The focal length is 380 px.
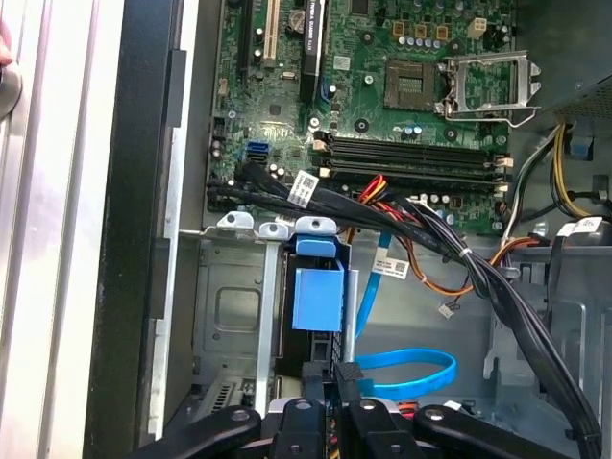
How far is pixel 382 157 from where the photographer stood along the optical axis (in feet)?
0.99

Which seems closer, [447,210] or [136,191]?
[136,191]

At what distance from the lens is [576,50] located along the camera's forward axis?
10.19 inches

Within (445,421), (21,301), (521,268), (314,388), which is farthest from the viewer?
(21,301)

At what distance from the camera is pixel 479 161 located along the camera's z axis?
307mm

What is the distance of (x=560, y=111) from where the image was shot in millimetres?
285

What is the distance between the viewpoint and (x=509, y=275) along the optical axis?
283 mm

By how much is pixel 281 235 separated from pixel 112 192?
67 mm

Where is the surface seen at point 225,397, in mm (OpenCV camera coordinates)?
(-57, 119, 268)

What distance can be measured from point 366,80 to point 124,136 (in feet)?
0.73

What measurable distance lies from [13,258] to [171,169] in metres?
0.25

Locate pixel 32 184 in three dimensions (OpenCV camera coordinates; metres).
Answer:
(-0.228, -0.037, 0.313)

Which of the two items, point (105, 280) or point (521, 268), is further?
point (521, 268)

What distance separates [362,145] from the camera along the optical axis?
0.989 ft

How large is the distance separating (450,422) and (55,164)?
13.54 inches

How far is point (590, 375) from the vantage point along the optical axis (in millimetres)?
213

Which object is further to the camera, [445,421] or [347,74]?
[347,74]

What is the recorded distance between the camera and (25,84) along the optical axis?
1.034 ft

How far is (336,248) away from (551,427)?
0.21 metres

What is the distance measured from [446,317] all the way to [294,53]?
0.830 ft

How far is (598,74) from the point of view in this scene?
240mm

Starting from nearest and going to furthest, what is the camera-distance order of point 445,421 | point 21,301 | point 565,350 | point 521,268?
1. point 445,421
2. point 565,350
3. point 521,268
4. point 21,301

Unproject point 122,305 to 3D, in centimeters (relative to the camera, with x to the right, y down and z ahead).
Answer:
(-6.9, 2.9, 14.1)
